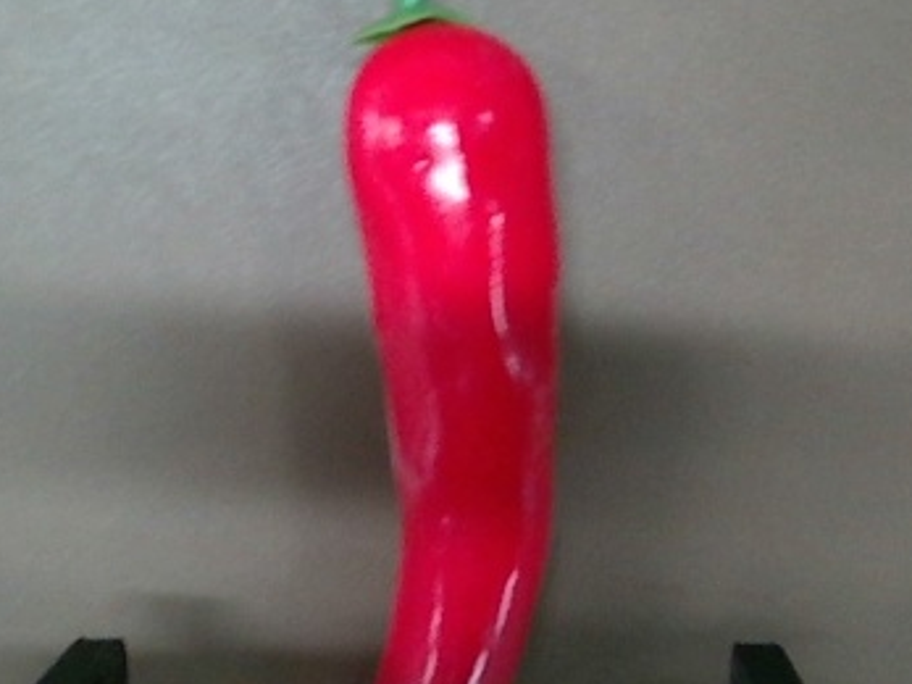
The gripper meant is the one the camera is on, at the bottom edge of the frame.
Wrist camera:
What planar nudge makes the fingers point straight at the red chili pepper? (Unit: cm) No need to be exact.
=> 0 right, 9 up
